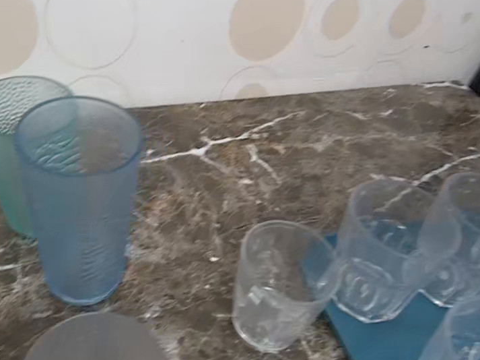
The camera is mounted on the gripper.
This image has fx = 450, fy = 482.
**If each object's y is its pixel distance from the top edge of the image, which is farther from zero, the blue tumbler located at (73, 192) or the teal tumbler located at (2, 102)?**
The blue tumbler.

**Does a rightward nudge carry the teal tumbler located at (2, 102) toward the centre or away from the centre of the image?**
Toward the centre.

